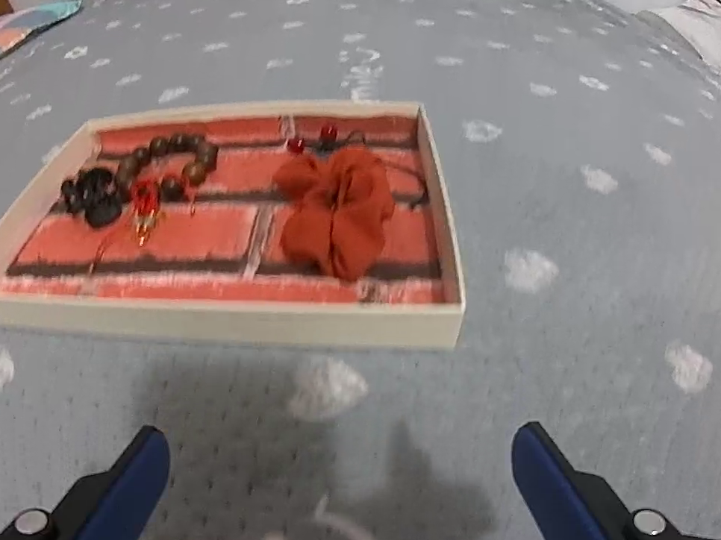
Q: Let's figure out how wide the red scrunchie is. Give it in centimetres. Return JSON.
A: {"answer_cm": 6.4}
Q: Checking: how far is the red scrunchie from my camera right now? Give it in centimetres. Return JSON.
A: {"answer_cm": 27.3}
